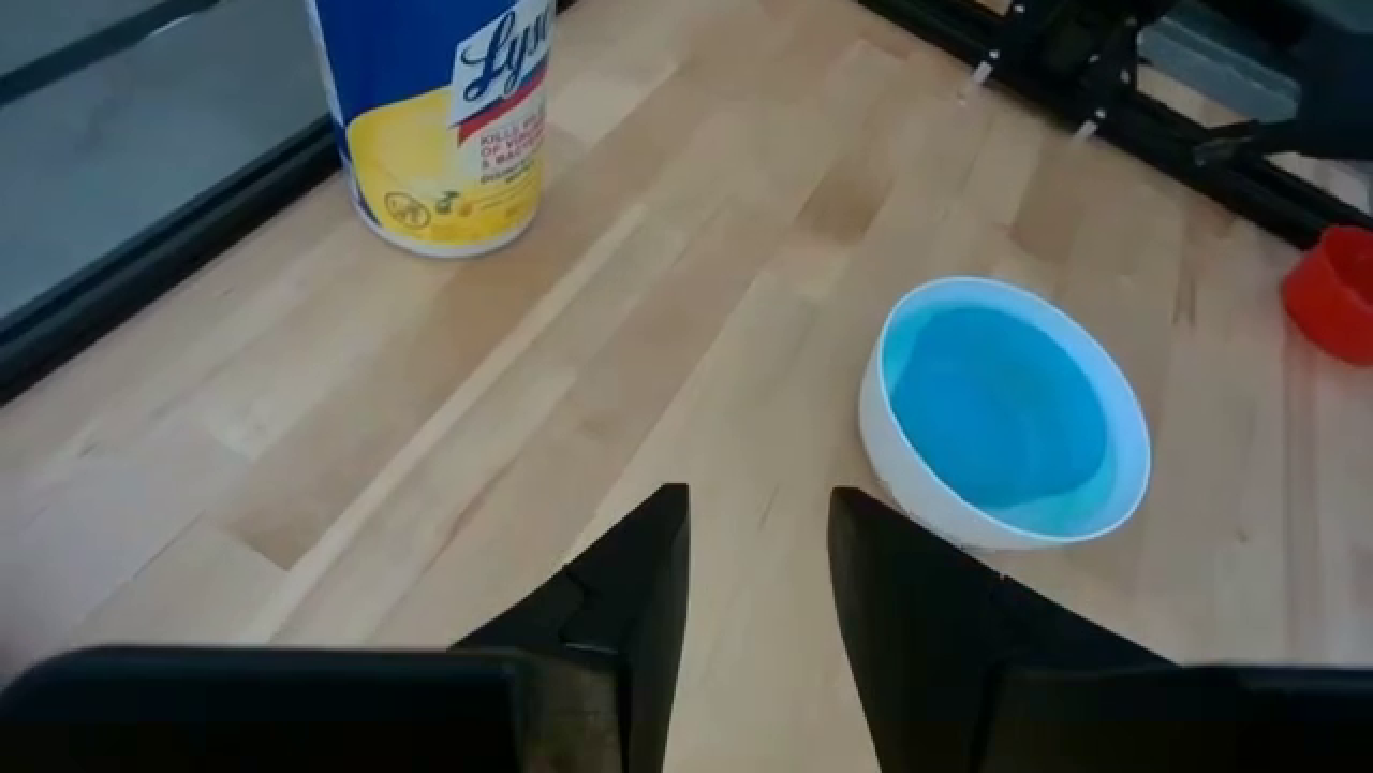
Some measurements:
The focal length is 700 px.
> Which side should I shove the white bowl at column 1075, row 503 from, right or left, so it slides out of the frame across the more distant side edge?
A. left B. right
B.
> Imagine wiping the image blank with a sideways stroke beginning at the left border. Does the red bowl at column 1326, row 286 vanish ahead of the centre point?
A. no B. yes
A.
